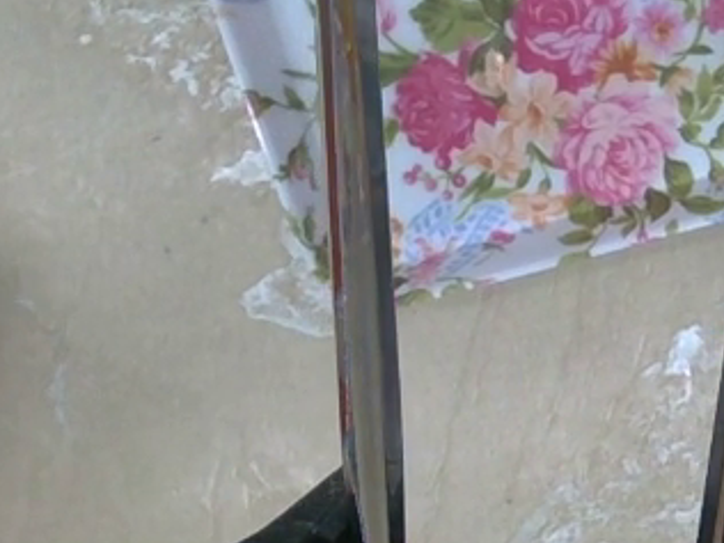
**Question:** Can you see whether pixel <88, 360> or the floral tray located at <560, 101> is farther from the camera?
**Answer:** Pixel <88, 360>

**Question:** What's the camera depth reading for pixel <17, 271>? I need it in m. Roughly is fine.
**Answer:** ~0.31 metres

**Question:** How far back from the lens is pixel <92, 397>? I need it in m. Roughly is fine.
**Answer:** ~0.32 metres

**Question:** What's the straight distance from pixel <626, 406> over to the floral tray located at <560, 101>? I need it in m. Roughly is fine.
**Answer:** ~0.09 metres

**Question:** What's the straight distance from pixel <429, 328> over to pixel <193, 97>? I need it in m. Roughly is fine.
**Answer:** ~0.09 metres

**Question:** Estimate depth: pixel <585, 195>. I need it in m. Roughly is fine.
**Answer:** ~0.27 metres

**Question:** What's the depth to pixel <193, 97>? I need it in m. Roughly is fine.
**Answer:** ~0.29 metres

